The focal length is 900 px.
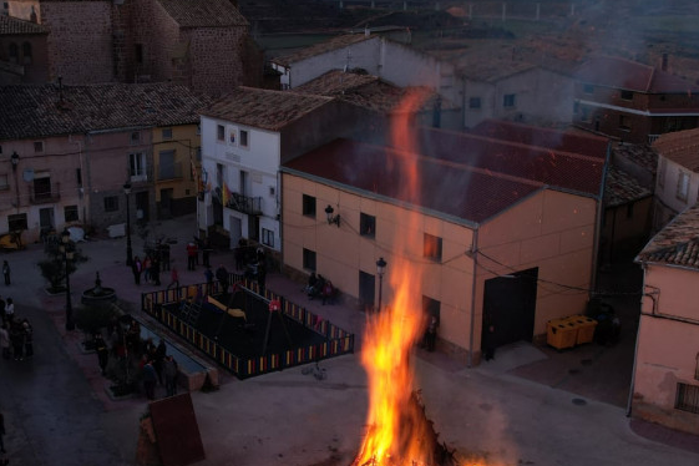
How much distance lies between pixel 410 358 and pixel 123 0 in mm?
34045

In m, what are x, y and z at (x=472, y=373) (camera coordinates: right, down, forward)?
(3.31, 3.78, 24.51)

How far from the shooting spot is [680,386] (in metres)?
21.1

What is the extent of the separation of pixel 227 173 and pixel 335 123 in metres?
5.03

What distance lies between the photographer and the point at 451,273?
992 inches

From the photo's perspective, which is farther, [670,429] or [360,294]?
[360,294]

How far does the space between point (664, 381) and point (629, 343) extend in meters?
5.78

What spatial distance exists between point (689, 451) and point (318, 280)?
13331 millimetres

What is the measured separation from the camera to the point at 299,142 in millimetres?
31749

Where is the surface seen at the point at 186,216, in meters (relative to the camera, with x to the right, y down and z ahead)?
(-7.29, -0.75, 39.76)

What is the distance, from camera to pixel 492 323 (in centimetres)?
2564

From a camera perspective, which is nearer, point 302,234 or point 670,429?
point 670,429

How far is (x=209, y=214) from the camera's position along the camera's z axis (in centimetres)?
3609

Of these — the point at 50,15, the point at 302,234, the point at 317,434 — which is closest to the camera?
the point at 317,434

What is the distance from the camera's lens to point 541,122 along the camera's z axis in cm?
4359

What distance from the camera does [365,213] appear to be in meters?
28.0

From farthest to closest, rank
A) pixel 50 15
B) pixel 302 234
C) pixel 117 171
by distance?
pixel 50 15, pixel 117 171, pixel 302 234

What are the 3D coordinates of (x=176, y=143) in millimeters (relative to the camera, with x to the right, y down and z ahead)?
(-7513, -3858, 38591)

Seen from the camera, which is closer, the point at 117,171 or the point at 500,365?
the point at 500,365

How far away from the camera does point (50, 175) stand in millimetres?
35407

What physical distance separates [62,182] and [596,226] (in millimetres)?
20815

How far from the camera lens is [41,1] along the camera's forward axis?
4661 cm

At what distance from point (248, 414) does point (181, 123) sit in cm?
1927
